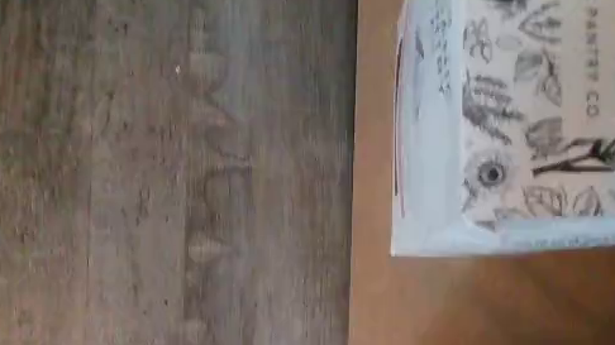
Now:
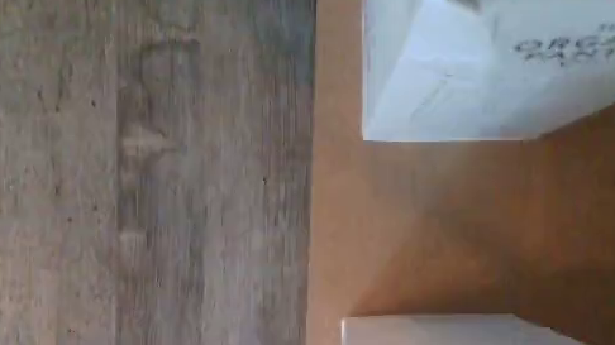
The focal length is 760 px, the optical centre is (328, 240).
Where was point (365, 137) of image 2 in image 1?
[392, 253]
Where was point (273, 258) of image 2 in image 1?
[311, 343]
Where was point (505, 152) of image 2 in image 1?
[501, 264]
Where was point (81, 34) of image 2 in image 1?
[158, 163]
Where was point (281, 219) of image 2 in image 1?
[317, 311]
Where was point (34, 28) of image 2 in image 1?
[120, 158]
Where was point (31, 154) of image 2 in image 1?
[114, 259]
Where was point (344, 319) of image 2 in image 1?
out of view
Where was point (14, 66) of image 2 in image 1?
[103, 188]
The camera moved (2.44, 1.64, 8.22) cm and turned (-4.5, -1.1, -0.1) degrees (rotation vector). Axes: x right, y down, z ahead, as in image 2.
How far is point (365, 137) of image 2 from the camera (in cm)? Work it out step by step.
Same point in image 1: (392, 253)
Lens distortion: small
Without the rotation = (392, 253) rotated by (4.5, 1.1, 0.1) degrees = (407, 193)
Parallax in y = 193 - 137 = 56 px
Pixels from centre = 193 - 240 = -47 px
Depth = (focal length · move down - pixels from centre · move ahead) / parallax = (760 · 1.64 - (-47) · 8.22) / 56 = (1246.4 - (-386.34)) / 56 = 1632.74 / 56 = 29.2 cm
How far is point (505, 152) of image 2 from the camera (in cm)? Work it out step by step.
Same point in image 1: (501, 264)
Lens distortion: small
Without the rotation = (501, 264) rotated by (4.5, 1.1, 0.1) degrees = (517, 205)
Parallax in y = 205 - 152 = 53 px
Pixels from centre = 205 - 240 = -35 px
Depth = (focal length · move down - pixels from centre · move ahead) / parallax = (760 · 1.64 - (-35) · 8.22) / 53 = (1246.4 - (-287.7)) / 53 = 1534.1 / 53 = 28.9 cm
